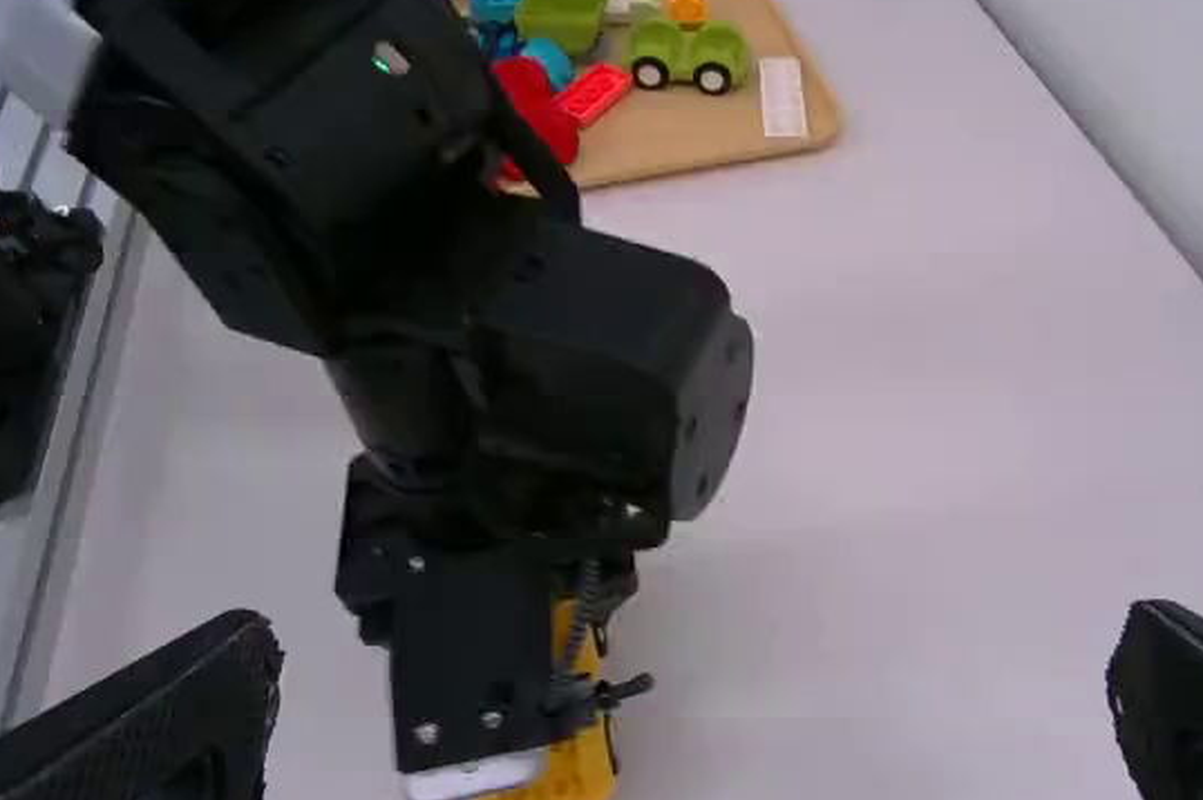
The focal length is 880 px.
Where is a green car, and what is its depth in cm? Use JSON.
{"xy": [709, 56], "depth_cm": 65.9}
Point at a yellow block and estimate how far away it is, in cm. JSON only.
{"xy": [575, 783], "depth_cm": 33.7}
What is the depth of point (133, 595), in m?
0.43
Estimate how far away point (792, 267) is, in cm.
56.5
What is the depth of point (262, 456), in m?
0.47
